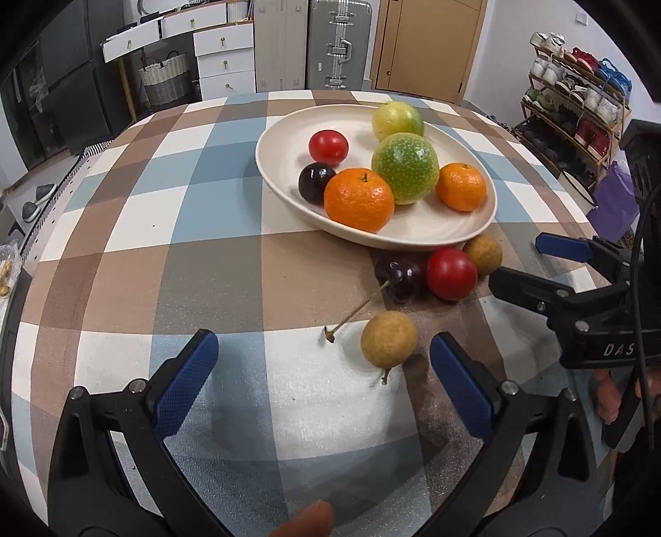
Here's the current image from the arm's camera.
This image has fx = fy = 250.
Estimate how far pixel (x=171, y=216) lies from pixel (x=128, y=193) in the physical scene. Approximately 0.078 metres
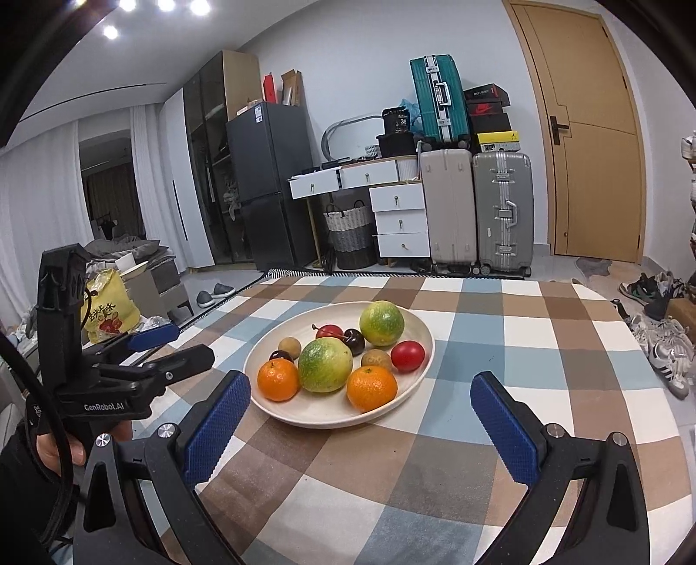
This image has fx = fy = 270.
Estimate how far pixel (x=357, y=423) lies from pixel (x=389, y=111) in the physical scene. Approximately 1.934 metres
